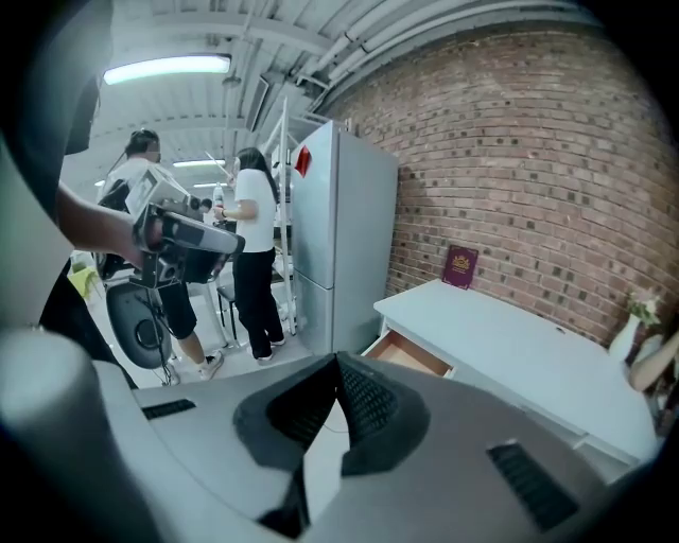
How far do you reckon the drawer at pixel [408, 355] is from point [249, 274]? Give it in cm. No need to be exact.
92 cm
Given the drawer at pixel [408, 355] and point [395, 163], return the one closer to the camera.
the drawer at pixel [408, 355]
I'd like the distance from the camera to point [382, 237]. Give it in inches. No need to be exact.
40 in
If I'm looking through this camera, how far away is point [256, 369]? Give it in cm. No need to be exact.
102 cm
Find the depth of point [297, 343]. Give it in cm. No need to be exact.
134 cm
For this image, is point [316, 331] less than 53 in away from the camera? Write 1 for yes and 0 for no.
1
